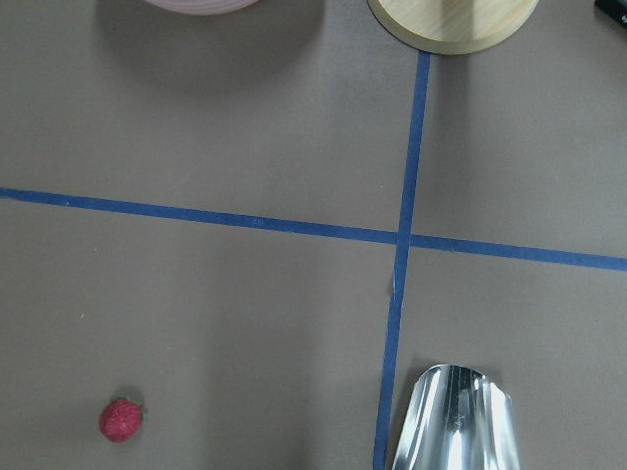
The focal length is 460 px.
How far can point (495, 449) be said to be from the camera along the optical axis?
344 mm

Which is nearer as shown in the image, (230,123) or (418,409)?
(418,409)

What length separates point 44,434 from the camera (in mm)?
384

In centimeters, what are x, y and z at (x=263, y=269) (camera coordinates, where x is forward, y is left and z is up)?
(38.4, 4.1, -2.9)

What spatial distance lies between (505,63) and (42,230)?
41.7 centimetres

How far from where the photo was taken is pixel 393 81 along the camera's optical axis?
39.0 cm

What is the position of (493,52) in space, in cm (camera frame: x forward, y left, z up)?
(38.7, -15.0, 15.2)

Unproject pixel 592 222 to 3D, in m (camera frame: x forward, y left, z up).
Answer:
(0.370, -0.222, 0.010)

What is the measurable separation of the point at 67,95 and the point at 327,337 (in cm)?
30.8

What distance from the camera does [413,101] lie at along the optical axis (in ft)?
1.271

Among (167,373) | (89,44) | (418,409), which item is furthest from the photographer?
(89,44)

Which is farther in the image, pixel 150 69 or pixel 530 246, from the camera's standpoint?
pixel 150 69

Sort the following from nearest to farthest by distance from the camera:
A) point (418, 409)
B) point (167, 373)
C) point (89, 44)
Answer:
point (418, 409)
point (167, 373)
point (89, 44)

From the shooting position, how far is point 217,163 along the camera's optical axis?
39.4cm

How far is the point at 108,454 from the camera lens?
380 millimetres

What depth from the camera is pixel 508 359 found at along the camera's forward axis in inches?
14.42

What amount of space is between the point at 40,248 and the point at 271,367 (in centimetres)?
22.3

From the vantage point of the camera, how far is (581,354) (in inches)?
14.29

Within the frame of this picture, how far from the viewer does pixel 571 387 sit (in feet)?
1.185

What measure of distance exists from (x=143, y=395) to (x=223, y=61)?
0.289m

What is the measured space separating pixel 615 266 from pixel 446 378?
0.526ft

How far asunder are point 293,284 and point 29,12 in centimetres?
34.3
